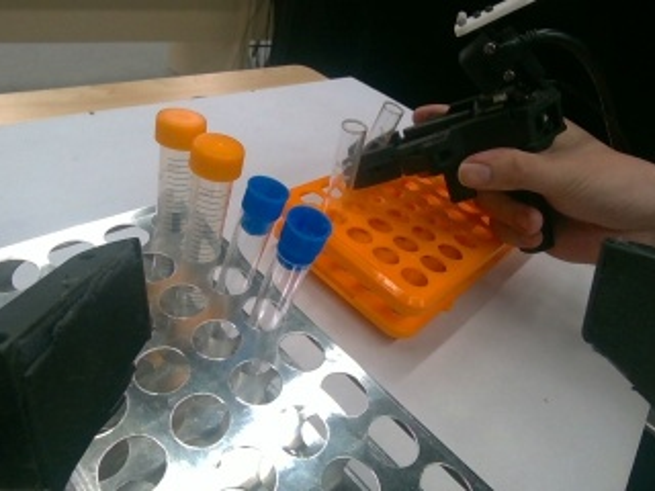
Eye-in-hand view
Q1. Assess if the point at column 363, row 365 is at a larger distance from the camera than the point at column 404, row 21. True or false?
A1. False.

Q2. I'd like the distance from the camera to the point at column 260, row 117.
A2. 50.0 cm.

Q3. Next: the point at column 504, row 469 or the point at column 316, row 29, which is closer to the camera?
A3. The point at column 504, row 469.

Q4. What's the camera depth reading for the point at column 471, row 428?
A4. 25.3 cm.

Q5. I want to know how far the point at column 404, row 21 is from the point at column 260, row 117.
A5. 96.4 cm.

Q6. Guess how far the point at column 428, row 422 is from the lens.
A6. 25.0 cm.

